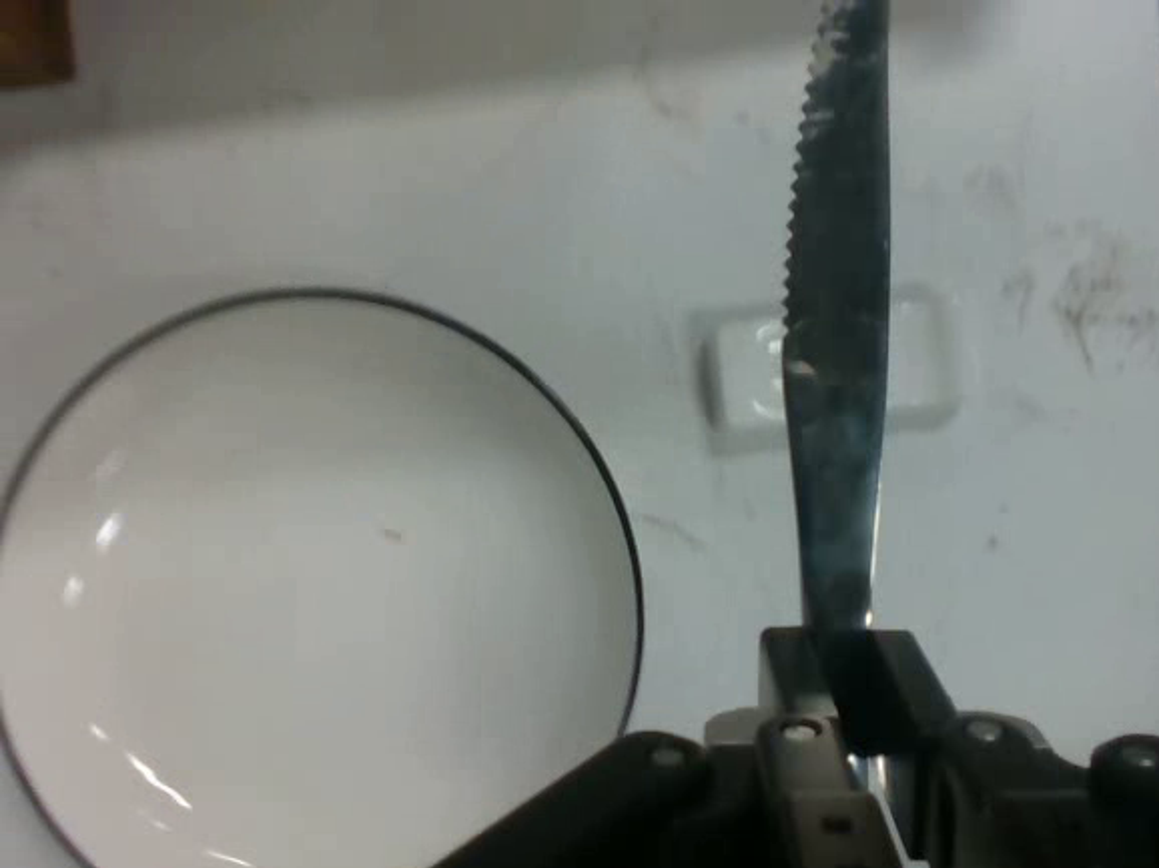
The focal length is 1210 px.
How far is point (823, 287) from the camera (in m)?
0.176
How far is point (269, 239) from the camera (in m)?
0.362
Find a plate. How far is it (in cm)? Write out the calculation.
Position in the image: (323, 582)
Endpoints: (28, 788), (561, 403)
Span in the image = sqrt((561 - 28)**2 + (788 - 403)**2) = 658 px
True span ~ 18.1 cm
Depth = focal length * true span / span in the image = 1210 * 18.1 / 658 = 33.3 cm
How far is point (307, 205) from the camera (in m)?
0.362
